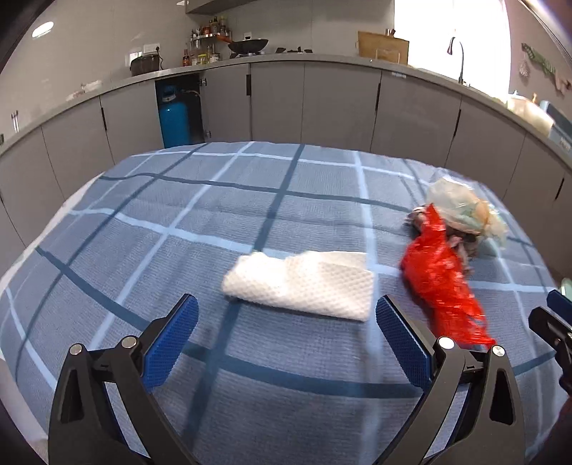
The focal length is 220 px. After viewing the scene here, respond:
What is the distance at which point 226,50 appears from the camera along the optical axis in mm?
1492

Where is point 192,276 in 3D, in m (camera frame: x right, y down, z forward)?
(-0.081, 0.036, 0.175)

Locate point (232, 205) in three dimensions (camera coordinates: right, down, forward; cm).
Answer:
(-6.4, -3.6, 25.4)

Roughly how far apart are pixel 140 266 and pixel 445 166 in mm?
1280

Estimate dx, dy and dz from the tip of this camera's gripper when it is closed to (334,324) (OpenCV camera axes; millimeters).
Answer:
(35, 29, 16)

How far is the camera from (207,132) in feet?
5.220

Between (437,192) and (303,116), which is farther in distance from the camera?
(303,116)

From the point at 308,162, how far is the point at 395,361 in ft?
1.015

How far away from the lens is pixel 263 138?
4.573 feet

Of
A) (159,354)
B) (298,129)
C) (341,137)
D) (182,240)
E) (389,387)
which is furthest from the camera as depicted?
(298,129)

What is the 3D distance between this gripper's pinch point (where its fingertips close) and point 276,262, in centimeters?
4.0

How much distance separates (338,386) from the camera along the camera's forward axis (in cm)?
11.1

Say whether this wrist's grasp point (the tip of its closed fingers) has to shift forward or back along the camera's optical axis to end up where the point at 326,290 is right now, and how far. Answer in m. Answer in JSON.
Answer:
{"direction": "forward", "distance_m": 0.020}

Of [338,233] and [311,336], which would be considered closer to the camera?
[311,336]

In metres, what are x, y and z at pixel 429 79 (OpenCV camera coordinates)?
(0.682, -0.743, 0.686)

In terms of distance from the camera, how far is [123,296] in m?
0.151

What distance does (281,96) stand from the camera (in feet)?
3.771

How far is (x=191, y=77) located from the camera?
1.301 metres

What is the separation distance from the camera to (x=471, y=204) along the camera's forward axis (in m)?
0.160

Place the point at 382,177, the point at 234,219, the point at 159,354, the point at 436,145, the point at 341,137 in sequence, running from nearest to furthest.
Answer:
the point at 159,354 < the point at 234,219 < the point at 382,177 < the point at 436,145 < the point at 341,137

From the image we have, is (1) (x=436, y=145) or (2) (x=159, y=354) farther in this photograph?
(1) (x=436, y=145)

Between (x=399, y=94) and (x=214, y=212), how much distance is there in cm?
109.7

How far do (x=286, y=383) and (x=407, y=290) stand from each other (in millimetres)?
123

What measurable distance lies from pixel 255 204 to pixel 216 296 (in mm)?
128

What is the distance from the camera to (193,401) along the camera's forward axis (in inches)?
3.90

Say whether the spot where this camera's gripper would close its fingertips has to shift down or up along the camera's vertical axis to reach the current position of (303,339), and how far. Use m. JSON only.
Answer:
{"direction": "down", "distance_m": 0.036}

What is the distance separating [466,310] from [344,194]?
20.1cm
